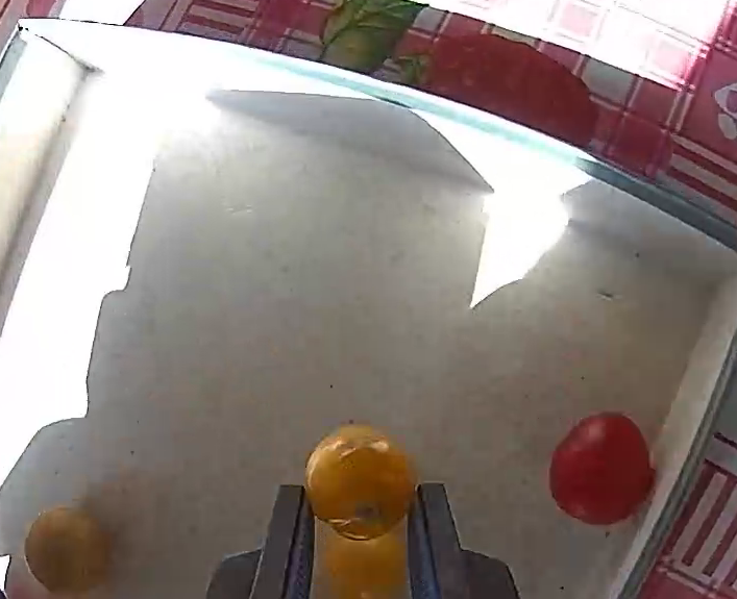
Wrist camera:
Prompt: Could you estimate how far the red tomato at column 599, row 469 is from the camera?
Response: 124 mm

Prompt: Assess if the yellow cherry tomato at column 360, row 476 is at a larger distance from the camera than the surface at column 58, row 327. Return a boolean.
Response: false

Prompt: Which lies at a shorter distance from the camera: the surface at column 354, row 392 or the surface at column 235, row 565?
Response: the surface at column 235, row 565

